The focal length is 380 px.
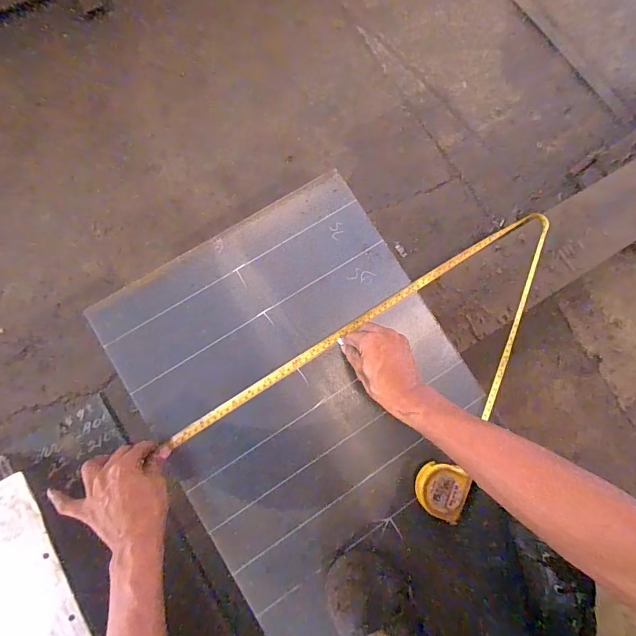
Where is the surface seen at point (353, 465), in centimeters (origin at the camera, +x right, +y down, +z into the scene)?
(5.2, 20.6, 54.5)

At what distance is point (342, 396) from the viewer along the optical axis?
540mm

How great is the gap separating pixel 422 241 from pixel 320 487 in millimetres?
1037

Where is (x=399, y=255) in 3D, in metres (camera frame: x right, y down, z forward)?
(0.299, -0.228, 1.360)

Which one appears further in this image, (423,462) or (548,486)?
(423,462)

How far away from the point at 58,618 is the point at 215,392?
30.9 cm

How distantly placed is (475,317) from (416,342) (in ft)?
1.62

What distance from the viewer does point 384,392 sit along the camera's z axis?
439 millimetres

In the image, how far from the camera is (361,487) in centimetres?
53.9

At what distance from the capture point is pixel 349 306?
0.56m

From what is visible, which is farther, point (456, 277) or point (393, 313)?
point (456, 277)

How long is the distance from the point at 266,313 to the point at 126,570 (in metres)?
0.32

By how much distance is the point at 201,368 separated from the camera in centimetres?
53.5

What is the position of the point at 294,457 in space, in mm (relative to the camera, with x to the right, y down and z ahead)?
(-31, 193, 542)

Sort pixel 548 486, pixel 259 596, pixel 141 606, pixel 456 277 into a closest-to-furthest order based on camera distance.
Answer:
pixel 548 486
pixel 141 606
pixel 259 596
pixel 456 277

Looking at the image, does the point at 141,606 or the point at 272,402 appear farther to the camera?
the point at 272,402

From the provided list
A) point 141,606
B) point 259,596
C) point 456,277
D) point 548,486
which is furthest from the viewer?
point 456,277

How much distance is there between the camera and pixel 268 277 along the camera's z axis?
1.793 ft

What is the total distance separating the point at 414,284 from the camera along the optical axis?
0.56m

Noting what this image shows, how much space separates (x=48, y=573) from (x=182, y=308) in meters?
0.35

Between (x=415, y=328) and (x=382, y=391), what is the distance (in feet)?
0.47

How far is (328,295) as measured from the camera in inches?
21.70

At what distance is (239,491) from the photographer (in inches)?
20.65
